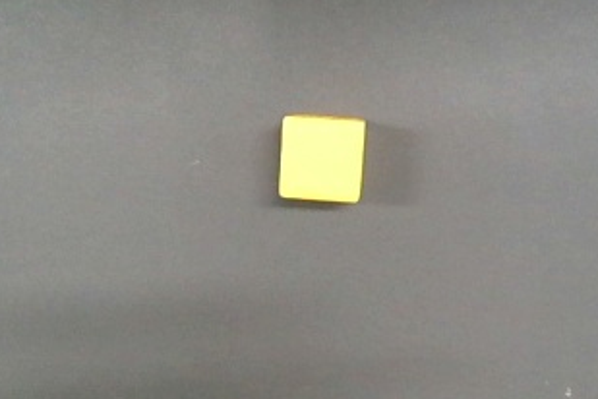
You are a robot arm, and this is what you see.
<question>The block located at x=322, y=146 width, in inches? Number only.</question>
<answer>2.0</answer>
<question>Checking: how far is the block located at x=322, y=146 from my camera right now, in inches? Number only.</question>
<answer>18.1</answer>
